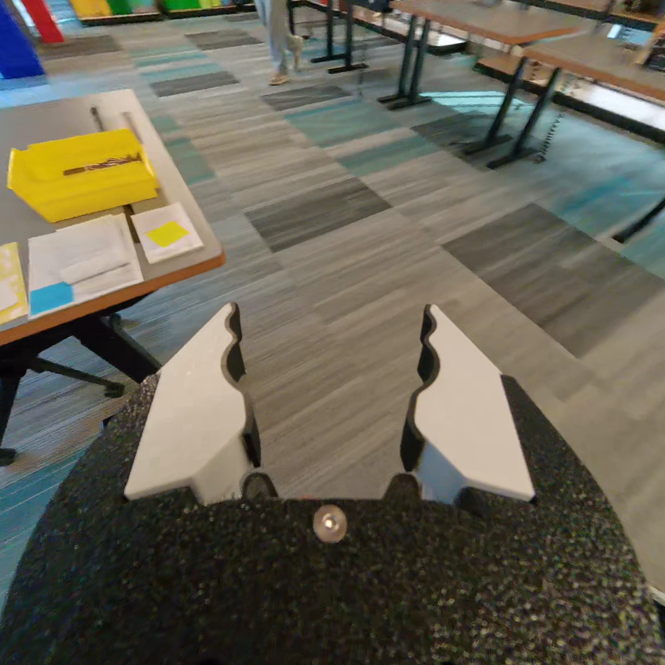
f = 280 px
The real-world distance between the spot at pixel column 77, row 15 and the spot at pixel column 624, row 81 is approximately 698cm.
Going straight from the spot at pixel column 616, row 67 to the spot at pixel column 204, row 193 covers 254cm.
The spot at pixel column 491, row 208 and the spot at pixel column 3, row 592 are 290cm apart.
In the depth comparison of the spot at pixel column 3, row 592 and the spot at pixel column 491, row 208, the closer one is the spot at pixel column 3, row 592.
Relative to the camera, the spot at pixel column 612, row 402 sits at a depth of 120cm.
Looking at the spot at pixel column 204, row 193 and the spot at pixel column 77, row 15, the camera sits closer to the spot at pixel column 204, row 193.
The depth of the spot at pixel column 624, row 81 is 143cm.
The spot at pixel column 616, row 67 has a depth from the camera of 152cm.
